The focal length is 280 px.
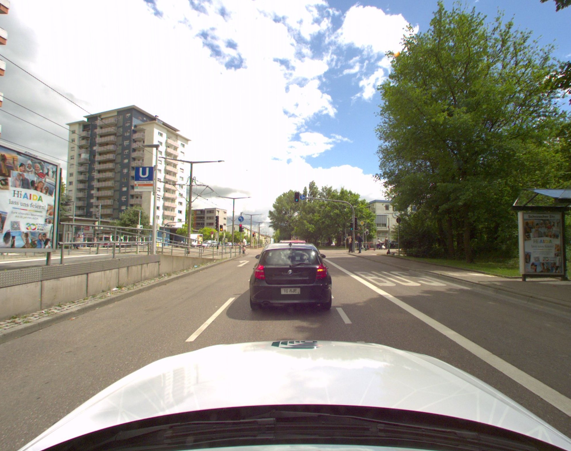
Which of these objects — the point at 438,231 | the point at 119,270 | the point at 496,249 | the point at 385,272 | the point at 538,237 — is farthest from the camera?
the point at 438,231

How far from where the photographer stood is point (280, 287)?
5.30 metres

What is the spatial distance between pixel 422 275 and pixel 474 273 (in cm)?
182

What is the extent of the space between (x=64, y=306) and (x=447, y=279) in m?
11.0

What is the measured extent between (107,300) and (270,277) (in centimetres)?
410

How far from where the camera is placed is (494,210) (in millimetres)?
14351

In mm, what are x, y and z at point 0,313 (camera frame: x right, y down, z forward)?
(-4761, 1460, 4743)

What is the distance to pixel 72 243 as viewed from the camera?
6.45m

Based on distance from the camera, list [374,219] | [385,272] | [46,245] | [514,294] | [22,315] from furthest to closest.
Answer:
[374,219]
[385,272]
[514,294]
[46,245]
[22,315]

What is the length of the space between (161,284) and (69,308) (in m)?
3.58

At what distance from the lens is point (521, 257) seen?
8862 mm

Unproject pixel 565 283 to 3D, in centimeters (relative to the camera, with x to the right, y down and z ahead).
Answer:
(815, 167, 796)

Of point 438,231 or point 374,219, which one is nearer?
point 438,231

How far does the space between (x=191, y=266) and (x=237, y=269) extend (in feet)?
7.28

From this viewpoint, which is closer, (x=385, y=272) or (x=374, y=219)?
(x=385, y=272)

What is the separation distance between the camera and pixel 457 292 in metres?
7.42

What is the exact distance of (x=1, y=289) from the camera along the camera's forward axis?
478cm

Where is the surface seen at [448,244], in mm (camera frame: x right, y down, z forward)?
(11425, 1301, 19338)

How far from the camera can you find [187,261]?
43.0 feet

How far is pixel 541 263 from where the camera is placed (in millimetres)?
8798

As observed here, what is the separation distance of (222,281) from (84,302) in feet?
14.0

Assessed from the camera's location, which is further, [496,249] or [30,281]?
[496,249]

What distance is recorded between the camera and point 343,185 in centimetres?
7132
